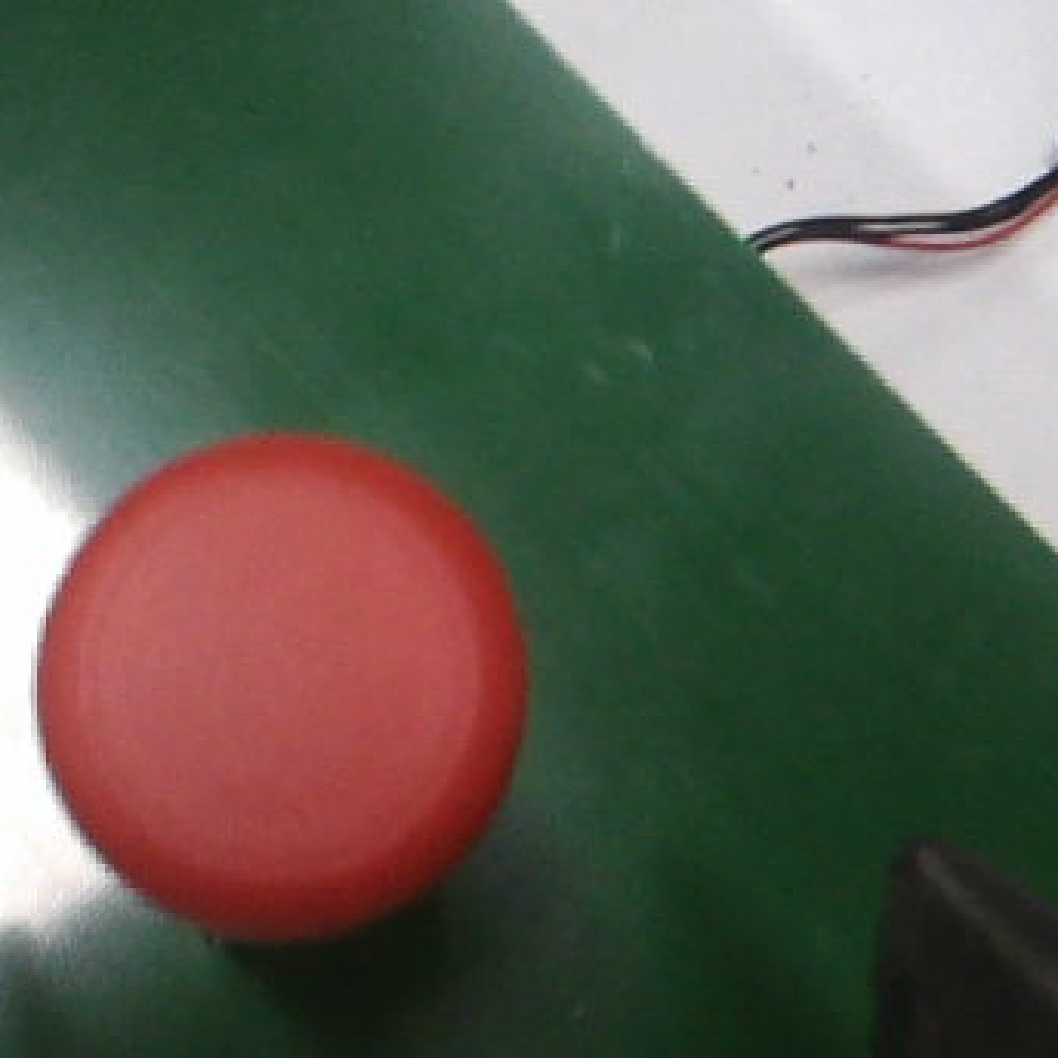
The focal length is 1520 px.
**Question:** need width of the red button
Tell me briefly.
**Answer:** About 31 mm.

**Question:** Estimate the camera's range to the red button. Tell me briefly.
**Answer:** 93 mm, roughly.

